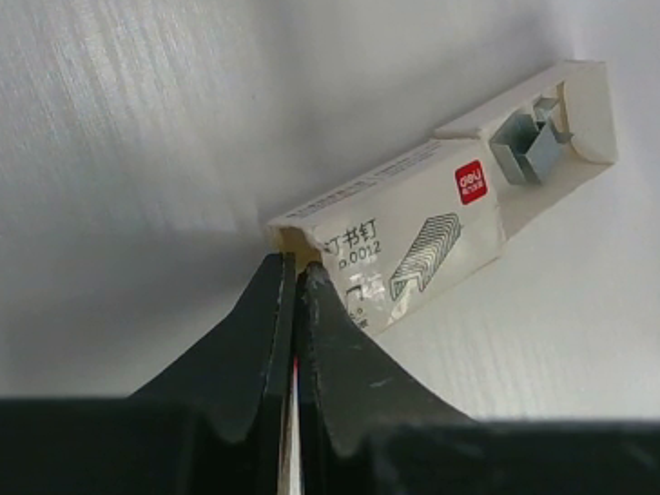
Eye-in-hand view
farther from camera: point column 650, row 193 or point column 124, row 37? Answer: Point column 650, row 193
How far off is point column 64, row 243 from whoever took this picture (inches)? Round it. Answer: 5 inches
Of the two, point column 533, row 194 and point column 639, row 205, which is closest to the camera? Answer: Point column 533, row 194
